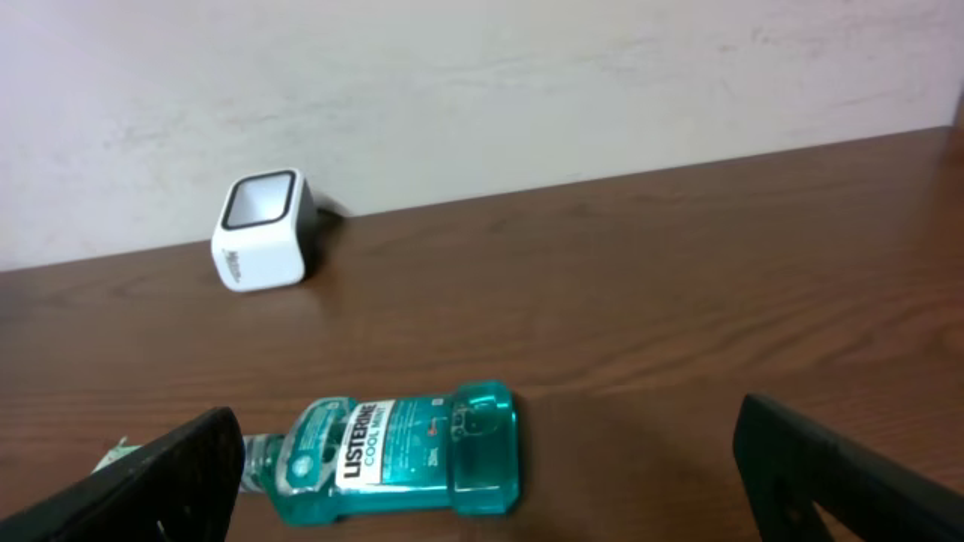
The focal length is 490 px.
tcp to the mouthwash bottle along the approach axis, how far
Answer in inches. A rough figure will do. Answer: Around 5 inches.
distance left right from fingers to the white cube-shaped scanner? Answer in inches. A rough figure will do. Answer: Left by 8 inches.
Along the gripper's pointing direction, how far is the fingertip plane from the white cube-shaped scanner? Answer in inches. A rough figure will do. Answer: Around 15 inches.
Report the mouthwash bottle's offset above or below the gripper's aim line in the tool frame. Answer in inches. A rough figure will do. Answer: Down by 5 inches.
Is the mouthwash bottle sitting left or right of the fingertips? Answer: Left.
